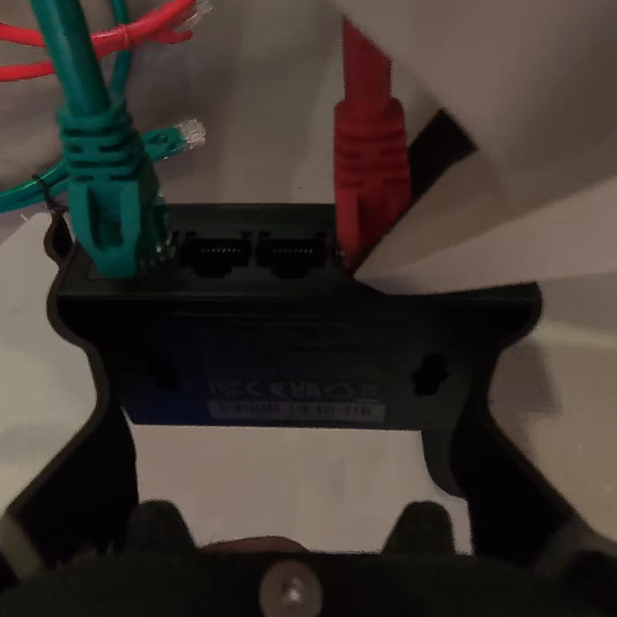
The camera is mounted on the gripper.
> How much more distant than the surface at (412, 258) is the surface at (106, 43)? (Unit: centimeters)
~12.6 cm
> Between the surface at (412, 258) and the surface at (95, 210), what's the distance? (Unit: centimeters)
~5.1 cm
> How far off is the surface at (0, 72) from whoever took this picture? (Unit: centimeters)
~17.8 cm
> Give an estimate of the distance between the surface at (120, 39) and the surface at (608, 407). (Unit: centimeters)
~20.5 cm
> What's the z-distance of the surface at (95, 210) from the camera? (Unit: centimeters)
~8.0 cm
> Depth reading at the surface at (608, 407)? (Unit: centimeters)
~7.6 cm
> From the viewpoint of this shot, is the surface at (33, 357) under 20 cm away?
yes
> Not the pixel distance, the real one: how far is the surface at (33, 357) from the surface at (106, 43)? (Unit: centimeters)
~16.2 cm
